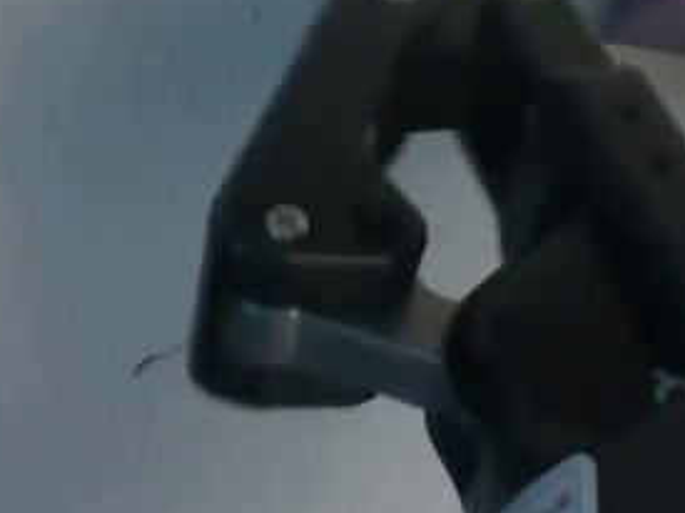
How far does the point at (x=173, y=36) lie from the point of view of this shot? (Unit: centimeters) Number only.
27.8
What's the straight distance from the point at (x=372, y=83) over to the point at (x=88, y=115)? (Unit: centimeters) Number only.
12.7
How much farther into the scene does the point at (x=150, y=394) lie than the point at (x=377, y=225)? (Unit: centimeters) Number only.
18.7
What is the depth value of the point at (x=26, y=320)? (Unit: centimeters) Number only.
32.8
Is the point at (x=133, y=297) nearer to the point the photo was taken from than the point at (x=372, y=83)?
No.
